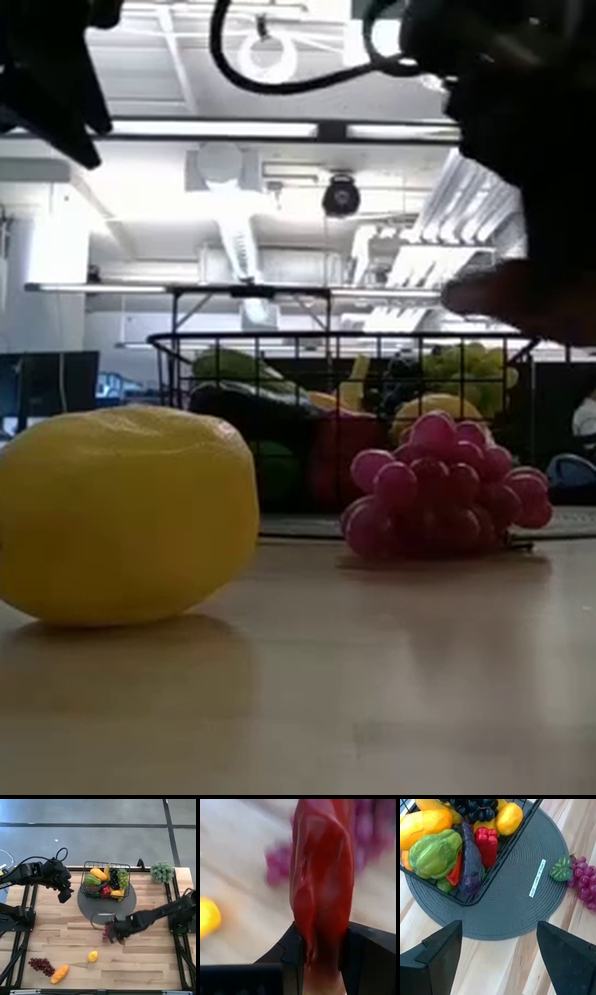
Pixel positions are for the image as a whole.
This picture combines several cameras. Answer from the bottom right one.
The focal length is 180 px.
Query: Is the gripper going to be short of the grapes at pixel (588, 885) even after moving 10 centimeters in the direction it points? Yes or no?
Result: yes
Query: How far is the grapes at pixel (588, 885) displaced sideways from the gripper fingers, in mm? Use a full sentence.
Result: The lateral move that lines the hand up with the grapes at pixel (588, 885) is 195 millimeters to the right.
